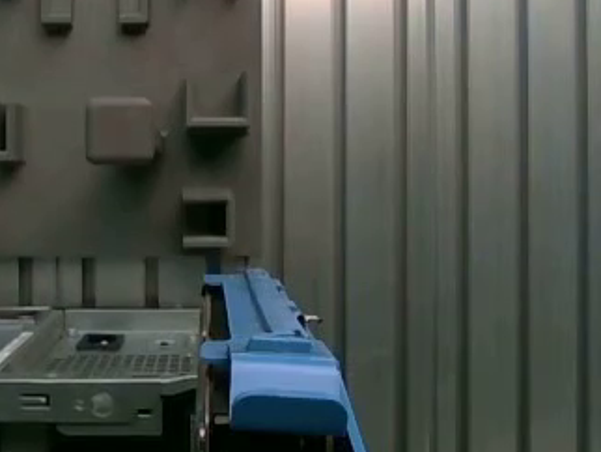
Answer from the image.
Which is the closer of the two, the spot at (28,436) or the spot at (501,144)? Measured from the camera, the closer of the spot at (28,436) and the spot at (501,144) is the spot at (28,436).
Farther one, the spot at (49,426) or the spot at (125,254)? Seen from the camera, of the spot at (49,426) and the spot at (125,254) the further one is the spot at (125,254).
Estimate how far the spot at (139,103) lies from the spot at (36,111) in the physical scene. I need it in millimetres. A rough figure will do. From the spot at (36,111) to the spot at (139,103) it is 155 mm.
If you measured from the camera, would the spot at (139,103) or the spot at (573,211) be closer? Between the spot at (573,211) and the spot at (139,103), the nearer to the camera turns out to be the spot at (139,103).
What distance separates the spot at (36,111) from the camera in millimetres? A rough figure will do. The spot at (36,111) appears at a camera distance of 438 mm.
